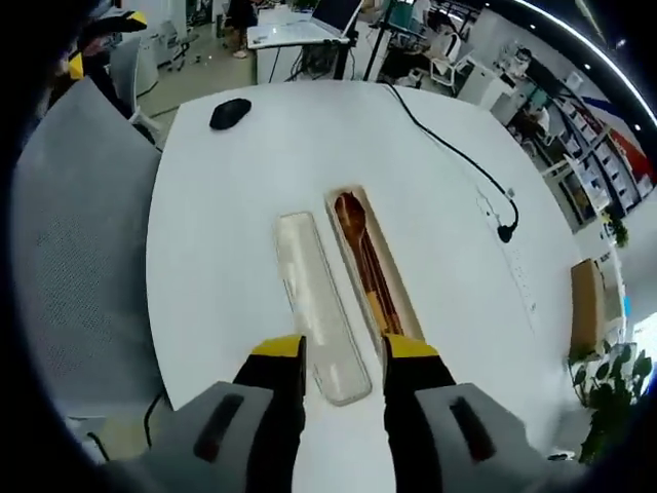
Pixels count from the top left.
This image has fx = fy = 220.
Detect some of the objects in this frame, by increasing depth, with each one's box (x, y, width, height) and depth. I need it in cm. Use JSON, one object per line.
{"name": "translucent plastic lid", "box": [275, 213, 97, 193], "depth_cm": 20.7}
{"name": "brown wooden spoon", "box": [335, 192, 53, 141], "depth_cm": 27.7}
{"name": "black computer mouse", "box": [209, 99, 43, 31], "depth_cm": 32.1}
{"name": "black power cable", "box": [385, 83, 134, 160], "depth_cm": 33.6}

